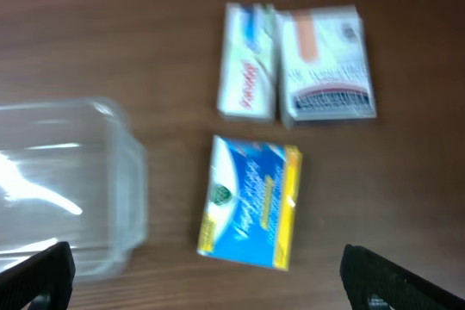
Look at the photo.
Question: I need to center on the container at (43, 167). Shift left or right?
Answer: left

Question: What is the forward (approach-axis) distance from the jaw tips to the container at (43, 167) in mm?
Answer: 195

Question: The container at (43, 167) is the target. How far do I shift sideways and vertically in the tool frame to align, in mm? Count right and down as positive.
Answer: -187, 67

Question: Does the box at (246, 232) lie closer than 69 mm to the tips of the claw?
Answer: nope

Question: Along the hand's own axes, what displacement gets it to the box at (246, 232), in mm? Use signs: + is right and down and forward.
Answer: 28, 97, 128

